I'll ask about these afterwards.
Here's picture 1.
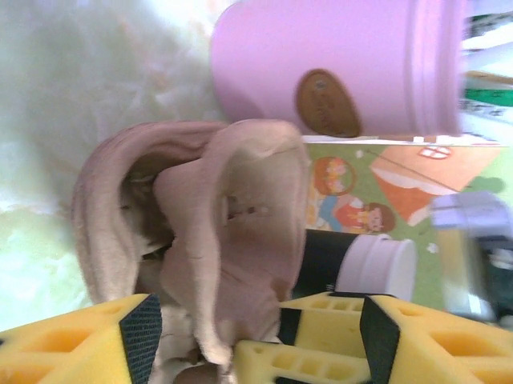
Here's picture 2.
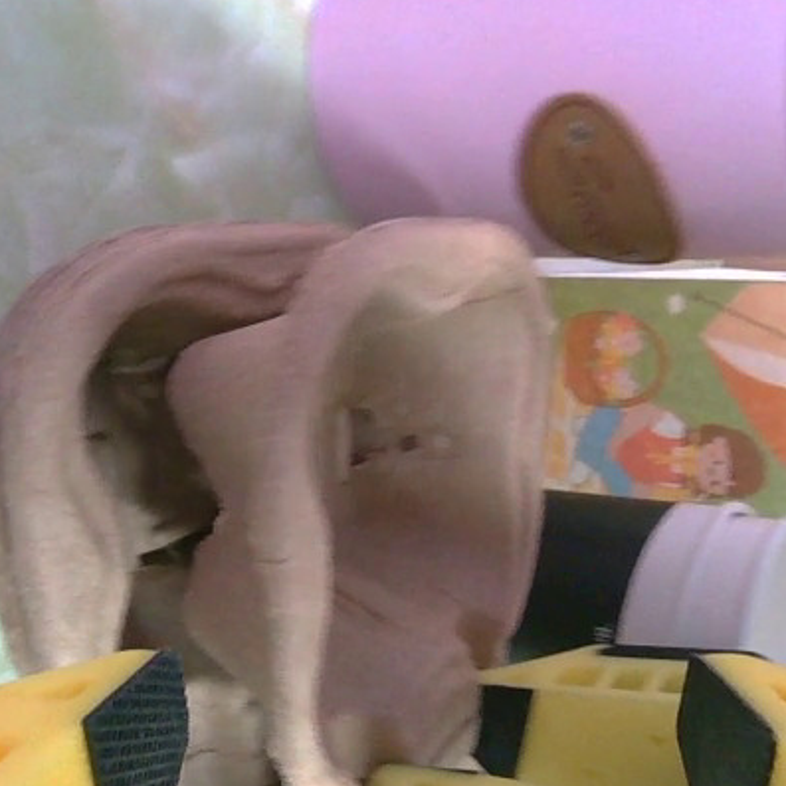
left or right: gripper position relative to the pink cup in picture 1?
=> left
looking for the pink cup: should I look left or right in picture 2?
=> right
